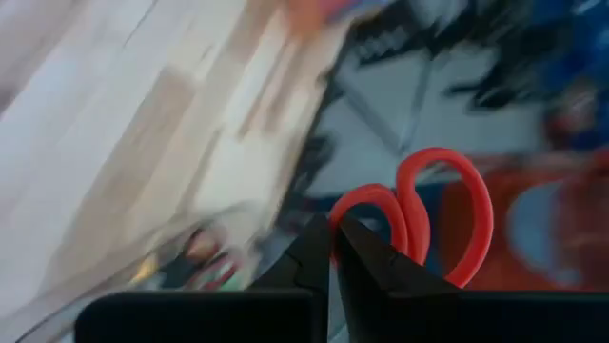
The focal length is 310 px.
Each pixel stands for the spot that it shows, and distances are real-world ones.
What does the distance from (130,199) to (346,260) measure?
0.331 m

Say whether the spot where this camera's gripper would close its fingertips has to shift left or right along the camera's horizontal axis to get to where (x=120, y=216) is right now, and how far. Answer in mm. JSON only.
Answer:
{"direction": "left", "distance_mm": 214}

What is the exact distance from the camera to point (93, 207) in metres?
0.318

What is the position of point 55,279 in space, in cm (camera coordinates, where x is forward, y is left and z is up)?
(29.6, 24.4, -10.2)

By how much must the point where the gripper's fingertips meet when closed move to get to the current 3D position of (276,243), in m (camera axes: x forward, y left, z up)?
(0.372, 0.057, -0.088)

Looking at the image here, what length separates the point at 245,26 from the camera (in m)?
0.446

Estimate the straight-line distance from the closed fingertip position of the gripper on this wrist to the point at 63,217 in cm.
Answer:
31.6

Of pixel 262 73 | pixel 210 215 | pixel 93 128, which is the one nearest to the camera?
pixel 93 128

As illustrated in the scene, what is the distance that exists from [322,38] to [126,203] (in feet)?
1.240

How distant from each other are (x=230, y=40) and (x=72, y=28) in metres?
0.182

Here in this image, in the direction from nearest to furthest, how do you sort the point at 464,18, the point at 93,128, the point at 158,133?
the point at 93,128, the point at 158,133, the point at 464,18

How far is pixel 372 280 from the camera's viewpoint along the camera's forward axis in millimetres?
64

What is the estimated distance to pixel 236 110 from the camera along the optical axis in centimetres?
43.5

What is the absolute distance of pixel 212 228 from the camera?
1.339 feet

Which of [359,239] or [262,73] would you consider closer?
[359,239]

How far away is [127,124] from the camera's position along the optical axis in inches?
13.44

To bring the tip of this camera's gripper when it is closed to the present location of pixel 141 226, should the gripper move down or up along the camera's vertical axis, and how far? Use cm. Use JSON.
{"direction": "down", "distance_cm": 4.0}

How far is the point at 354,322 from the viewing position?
79 mm

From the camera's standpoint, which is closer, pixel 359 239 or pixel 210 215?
pixel 359 239

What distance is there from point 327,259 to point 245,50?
1.426ft

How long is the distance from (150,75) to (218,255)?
239mm

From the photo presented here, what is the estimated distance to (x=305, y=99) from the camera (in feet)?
1.729

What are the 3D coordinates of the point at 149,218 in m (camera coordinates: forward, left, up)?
(0.356, 0.182, -0.051)

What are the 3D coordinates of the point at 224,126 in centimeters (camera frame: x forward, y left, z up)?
(42.2, 11.3, 6.6)

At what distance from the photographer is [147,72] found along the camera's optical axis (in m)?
0.356

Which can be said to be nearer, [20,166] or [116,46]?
[20,166]

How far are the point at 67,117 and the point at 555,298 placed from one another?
38.6 cm
